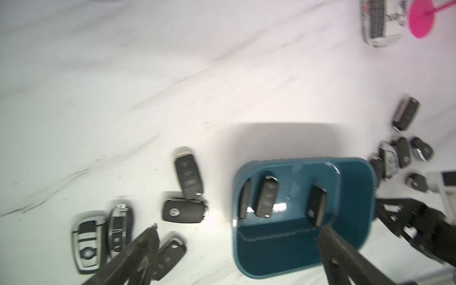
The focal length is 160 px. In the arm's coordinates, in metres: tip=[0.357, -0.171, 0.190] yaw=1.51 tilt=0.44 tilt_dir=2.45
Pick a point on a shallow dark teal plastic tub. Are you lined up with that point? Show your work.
Shallow dark teal plastic tub: at (274, 244)
Spot straight below the gripper: (204, 163)
Offset right in the image ≈ 0.115 m
Offset up in the image ≈ -0.137 m
Image right, in the arm's axes = (cos(yaw), sin(yaw)) = (cos(1.51), sin(1.51)) = (0.061, 0.998)
Image up, in the arm's axes = (-sin(yaw), cos(yaw)) = (-0.998, 0.061)
Move = offset right * image right + offset up * image up = 0.115 * (0.061, 0.998) + (-0.137) * (-0.998, 0.061) = (0.144, 0.106) m
Goal = tip + move = (0.357, -0.171) + (0.144, 0.106) = (0.501, -0.065) m
Distance to move = sqrt(0.144^2 + 0.106^2) = 0.179 m
Lined up (within 0.02 m)? 0.179 >= 0.02, so no
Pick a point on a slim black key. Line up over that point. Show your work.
Slim black key: at (187, 170)
Spot straight below the gripper: (204, 163)
Offset right in the image ≈ -0.028 m
Offset up in the image ≈ -0.006 m
Image right, in the arm's axes = (cos(yaw), sin(yaw)) = (cos(1.51), sin(1.51)) = (0.061, 0.998)
Image up, in the arm's axes = (-sin(yaw), cos(yaw)) = (-0.998, 0.061)
Move = offset right * image right + offset up * image up = -0.028 * (0.061, 0.998) + (-0.006) * (-0.998, 0.061) = (0.004, -0.028) m
Goal = tip + move = (0.357, -0.171) + (0.004, -0.028) = (0.361, -0.199) m
Distance to move = sqrt(0.004^2 + (-0.028)^2) = 0.028 m
Lined up before the move (within 0.02 m)? 0.028 >= 0.02, so no
